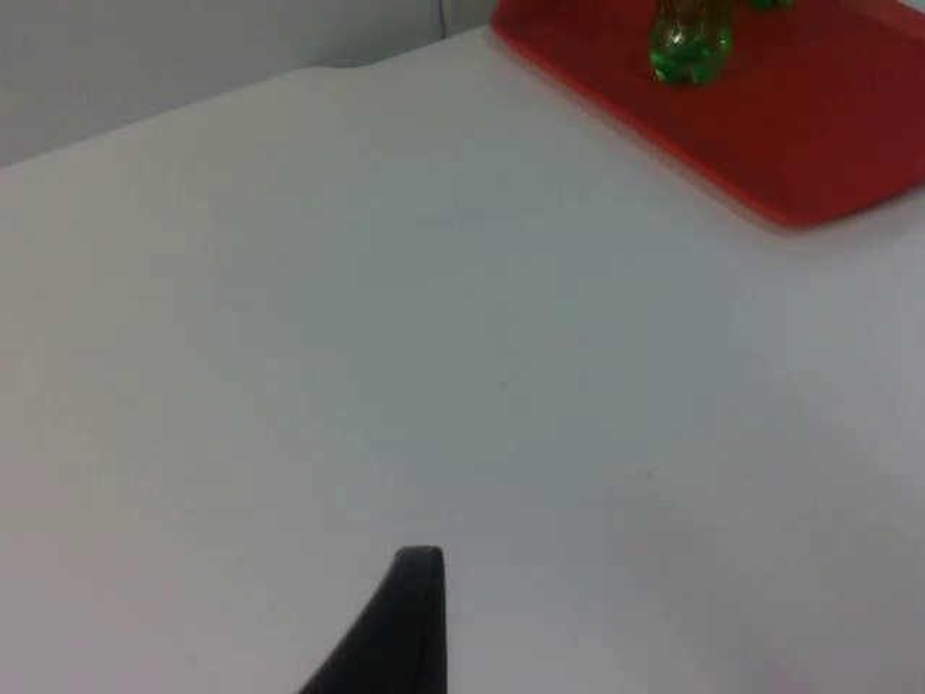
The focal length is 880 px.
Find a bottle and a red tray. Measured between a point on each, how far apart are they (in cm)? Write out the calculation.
Bottle: pixel (691, 29), depth ≈ 64.3 cm
Red tray: pixel (807, 129), depth ≈ 62.9 cm
Difference across the image ≈ 10.8 cm
Depth difference = 64.3 - 62.9 = 1.4 cm
Distance = √(difference across the image² + depth difference²) = √(10.8² + 1.4²) = 10.9 cm
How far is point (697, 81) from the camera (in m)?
0.670
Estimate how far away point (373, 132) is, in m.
0.676
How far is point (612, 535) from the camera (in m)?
0.436
